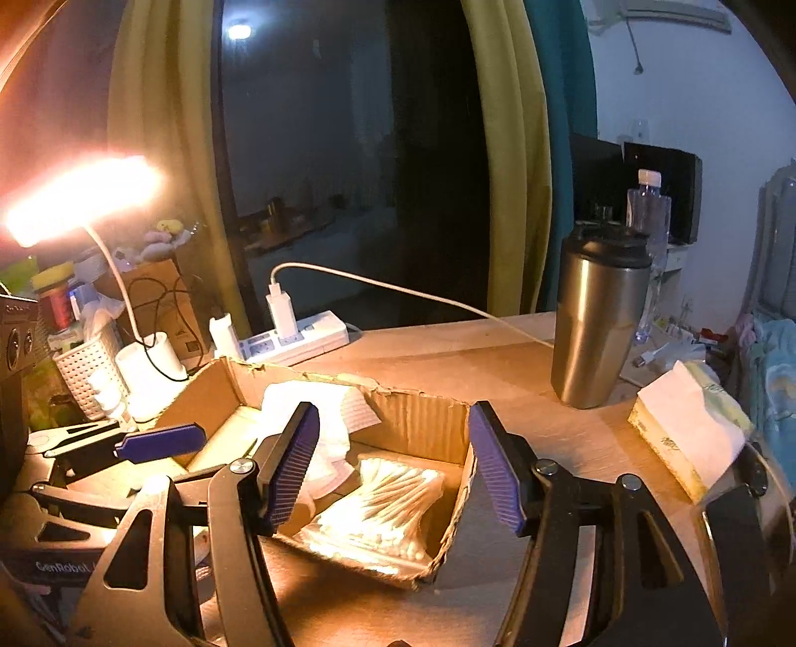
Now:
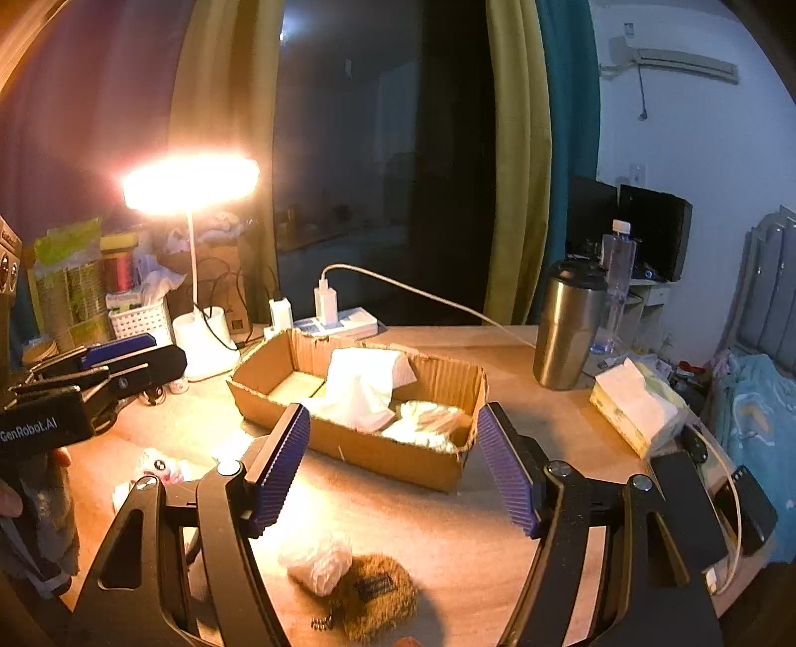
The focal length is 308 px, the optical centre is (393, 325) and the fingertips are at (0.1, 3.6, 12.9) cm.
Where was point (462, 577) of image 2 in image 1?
out of view
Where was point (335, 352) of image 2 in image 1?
[268, 389]
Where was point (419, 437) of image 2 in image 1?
[367, 530]
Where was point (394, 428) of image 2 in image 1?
[343, 505]
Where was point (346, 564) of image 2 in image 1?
out of view
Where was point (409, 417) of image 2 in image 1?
[367, 486]
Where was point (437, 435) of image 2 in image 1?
[397, 525]
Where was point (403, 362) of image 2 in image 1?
[358, 399]
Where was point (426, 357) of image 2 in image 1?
[387, 392]
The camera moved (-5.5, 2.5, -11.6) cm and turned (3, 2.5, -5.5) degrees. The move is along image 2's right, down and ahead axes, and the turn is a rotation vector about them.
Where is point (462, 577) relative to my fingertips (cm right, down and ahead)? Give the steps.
Same point in image 1: out of view, so can't triangulate
Estimated depth ≈ 17.0 cm
Right of the camera ≈ 5.2 cm
Down from the camera ≈ 19.1 cm
Offset = (right, down, depth) − fingertips = (5.2, 19.1, 17.0) − (0.1, 3.6, 12.9) = (5.1, 15.5, 4.1) cm
Between the fingers? no
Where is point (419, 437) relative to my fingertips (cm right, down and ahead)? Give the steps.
Same point in image 1: (367, 530)
Lens distortion: too large to triangulate
Estimated depth ≈ 26.0 cm
Right of the camera ≈ 2.3 cm
Down from the camera ≈ 10.0 cm
Offset = (right, down, depth) − fingertips = (2.3, 10.0, 26.0) − (0.1, 3.6, 12.9) = (2.2, 6.4, 13.1) cm
Between the fingers? no
